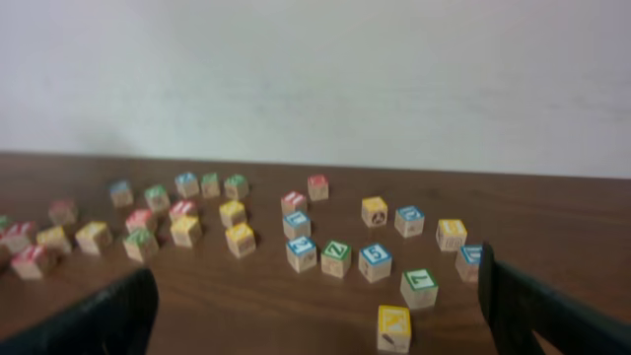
<question>From the wrist camera's view, if the gripper slides right, is it moving away from or toward the yellow block at column 392, row 315?</question>
<answer>toward</answer>
<question>Coming at the yellow block at column 392, row 315 from the side opposite the gripper: is that from the right or left in the image?</question>
<answer>right</answer>
